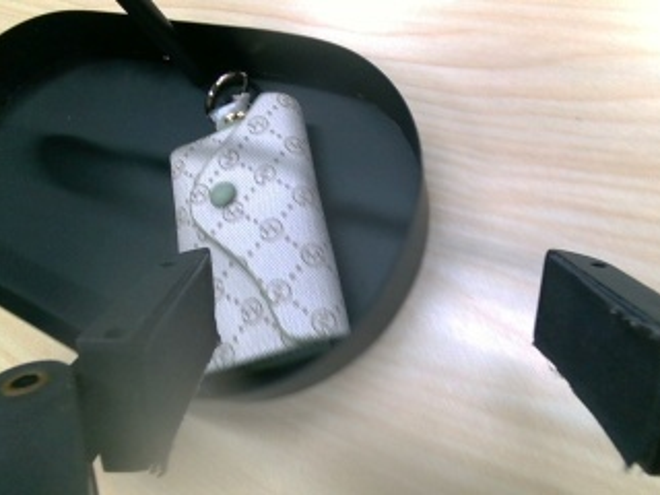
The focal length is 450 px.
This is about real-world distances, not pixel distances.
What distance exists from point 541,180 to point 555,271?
0.089 metres

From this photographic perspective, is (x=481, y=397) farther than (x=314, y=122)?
No

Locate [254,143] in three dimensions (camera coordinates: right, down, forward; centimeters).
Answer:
(-3.0, -4.2, 17.9)

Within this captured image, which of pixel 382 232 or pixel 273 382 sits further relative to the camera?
pixel 382 232

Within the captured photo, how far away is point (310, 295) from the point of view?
0.498 ft

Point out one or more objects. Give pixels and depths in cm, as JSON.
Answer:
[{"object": "round snap", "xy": [223, 192], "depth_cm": 17.2}]

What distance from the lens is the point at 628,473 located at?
0.424ft

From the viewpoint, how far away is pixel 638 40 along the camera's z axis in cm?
17.7

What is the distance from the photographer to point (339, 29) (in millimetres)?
227

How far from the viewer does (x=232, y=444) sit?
0.166 metres

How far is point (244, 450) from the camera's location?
164 mm

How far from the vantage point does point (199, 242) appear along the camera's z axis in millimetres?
174

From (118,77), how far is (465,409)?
25.4 cm

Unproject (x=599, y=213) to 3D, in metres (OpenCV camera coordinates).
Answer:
(0.096, -0.012, 0.157)

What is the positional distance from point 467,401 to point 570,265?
3.03 inches

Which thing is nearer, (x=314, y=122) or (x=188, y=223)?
(x=188, y=223)

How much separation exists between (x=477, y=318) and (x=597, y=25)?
0.443 ft

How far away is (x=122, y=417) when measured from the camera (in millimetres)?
68
